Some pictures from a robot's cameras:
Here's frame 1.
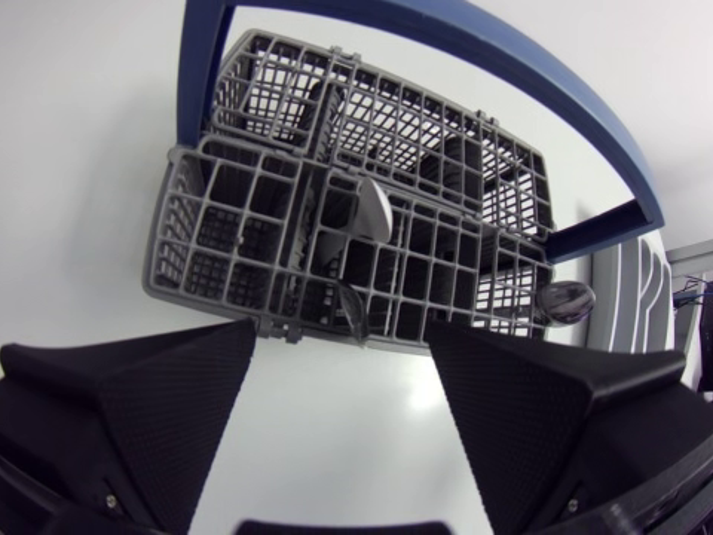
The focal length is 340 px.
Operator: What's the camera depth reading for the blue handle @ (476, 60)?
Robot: 0.066 metres.
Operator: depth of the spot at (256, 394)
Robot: 0.231 metres.
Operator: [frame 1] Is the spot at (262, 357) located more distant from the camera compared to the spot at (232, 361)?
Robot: Yes.
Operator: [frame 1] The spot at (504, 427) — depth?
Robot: 0.067 metres.
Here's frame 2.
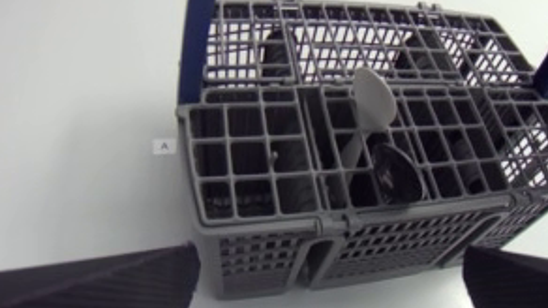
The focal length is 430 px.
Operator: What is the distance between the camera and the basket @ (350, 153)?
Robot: 0.195 metres.
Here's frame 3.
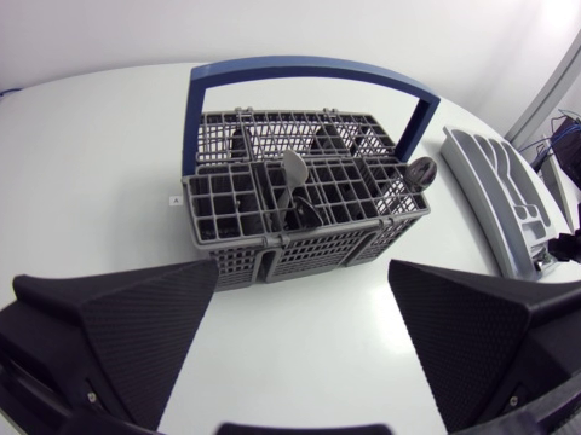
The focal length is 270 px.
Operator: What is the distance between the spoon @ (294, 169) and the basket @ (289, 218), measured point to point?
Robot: 0.038 metres.
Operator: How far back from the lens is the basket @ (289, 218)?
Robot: 0.215 metres.
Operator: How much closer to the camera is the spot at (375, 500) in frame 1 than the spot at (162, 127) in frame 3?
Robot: 0.142 metres.
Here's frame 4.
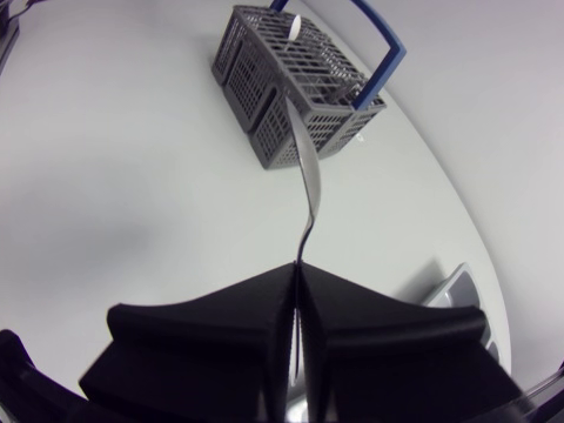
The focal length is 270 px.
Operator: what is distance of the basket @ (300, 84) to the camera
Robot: 0.249 metres.
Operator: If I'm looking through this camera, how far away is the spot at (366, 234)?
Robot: 0.366 metres.
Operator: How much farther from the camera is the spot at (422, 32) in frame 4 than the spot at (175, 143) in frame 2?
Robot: 0.183 metres.
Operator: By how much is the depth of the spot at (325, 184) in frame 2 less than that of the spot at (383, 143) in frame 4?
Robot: 0.317 metres.
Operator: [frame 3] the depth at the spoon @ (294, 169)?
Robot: 0.215 metres.
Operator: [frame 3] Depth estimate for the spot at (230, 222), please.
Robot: 0.201 metres.
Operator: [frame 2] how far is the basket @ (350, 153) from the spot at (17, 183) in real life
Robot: 0.258 metres.
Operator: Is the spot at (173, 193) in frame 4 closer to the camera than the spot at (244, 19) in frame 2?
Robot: No.
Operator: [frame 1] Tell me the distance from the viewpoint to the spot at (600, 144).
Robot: 0.080 metres.
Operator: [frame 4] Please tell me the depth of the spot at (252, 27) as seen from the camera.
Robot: 0.268 metres.
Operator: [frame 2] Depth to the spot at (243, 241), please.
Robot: 0.184 metres.
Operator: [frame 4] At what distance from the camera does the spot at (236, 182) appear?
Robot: 0.312 metres.
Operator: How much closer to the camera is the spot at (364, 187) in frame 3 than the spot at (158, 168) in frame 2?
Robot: 0.073 metres.
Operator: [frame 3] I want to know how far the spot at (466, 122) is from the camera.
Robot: 0.654 metres.
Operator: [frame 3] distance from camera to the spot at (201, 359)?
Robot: 0.239 metres.
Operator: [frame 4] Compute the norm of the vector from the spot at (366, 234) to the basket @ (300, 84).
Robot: 0.225 metres.
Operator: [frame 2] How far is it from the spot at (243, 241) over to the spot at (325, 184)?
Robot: 0.044 metres.
